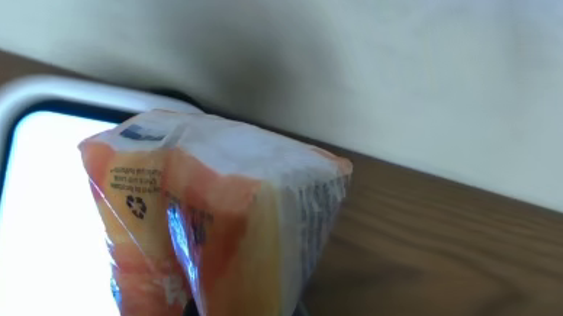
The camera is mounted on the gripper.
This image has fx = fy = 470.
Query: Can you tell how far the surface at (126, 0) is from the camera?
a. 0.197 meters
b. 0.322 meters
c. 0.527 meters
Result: a
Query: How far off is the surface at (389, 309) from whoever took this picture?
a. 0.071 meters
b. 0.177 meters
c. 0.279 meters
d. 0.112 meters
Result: c
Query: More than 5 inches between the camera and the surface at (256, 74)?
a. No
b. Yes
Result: b
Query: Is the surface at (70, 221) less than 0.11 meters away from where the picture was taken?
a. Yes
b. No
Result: b
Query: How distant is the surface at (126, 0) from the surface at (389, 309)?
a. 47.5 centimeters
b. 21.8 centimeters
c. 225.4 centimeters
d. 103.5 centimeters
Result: b
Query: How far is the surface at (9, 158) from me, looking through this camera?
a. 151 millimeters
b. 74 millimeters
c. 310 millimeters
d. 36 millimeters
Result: a
